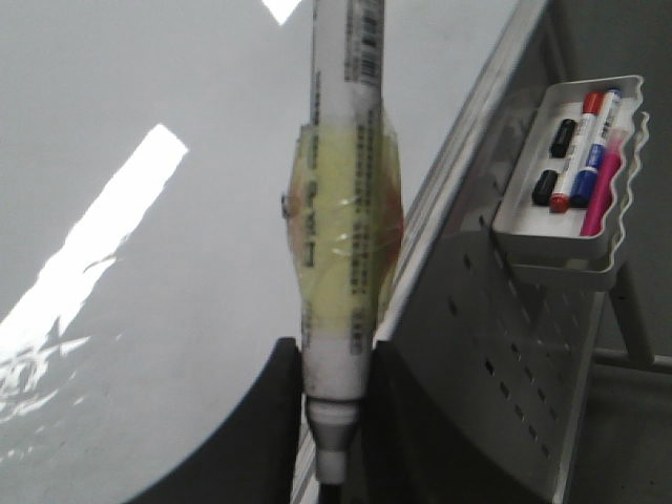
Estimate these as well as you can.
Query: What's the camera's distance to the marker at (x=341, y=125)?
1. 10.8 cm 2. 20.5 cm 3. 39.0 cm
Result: 1
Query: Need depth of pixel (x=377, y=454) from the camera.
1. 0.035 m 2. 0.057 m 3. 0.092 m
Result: 3
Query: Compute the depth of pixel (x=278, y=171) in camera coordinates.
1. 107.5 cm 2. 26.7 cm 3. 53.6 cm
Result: 2
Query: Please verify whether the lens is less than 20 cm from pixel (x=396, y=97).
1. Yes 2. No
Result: 2
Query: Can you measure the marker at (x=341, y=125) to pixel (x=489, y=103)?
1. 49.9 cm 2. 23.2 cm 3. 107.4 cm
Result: 2
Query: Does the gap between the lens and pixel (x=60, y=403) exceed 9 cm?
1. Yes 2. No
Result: 1
